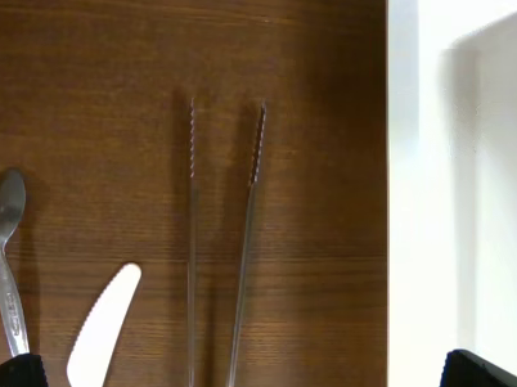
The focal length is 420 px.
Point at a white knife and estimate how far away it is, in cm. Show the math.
Location: (89, 360)
Edges: (72, 353), (108, 364)
Apparent size = √((108 - 72)² + (364 - 353)²) = 38 px
Actual size ≈ 2.1 cm
Depth = focal length · actual size / apparent size = 420 · 2.1 / 38 = 23.2 cm
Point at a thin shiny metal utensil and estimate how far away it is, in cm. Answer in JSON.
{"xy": [261, 124], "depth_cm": 24.9}
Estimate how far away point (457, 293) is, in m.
0.258
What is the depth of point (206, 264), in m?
0.245
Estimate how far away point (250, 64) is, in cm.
24.9
